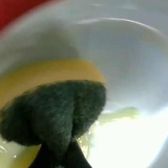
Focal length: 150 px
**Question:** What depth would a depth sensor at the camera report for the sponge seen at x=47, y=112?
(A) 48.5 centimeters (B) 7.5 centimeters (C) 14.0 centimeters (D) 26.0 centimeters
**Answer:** (B)

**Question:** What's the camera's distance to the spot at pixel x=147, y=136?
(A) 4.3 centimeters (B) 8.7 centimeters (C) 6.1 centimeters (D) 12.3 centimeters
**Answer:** (D)

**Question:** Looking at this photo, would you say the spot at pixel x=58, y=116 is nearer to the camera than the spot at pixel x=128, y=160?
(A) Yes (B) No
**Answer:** (A)

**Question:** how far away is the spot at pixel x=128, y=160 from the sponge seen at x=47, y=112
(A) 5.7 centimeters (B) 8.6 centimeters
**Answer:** (B)

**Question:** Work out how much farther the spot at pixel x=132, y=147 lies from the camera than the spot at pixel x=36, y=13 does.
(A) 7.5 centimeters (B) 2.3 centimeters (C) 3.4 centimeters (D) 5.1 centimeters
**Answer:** (D)

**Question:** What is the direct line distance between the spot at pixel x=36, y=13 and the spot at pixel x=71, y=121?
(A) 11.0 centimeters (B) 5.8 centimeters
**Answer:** (B)

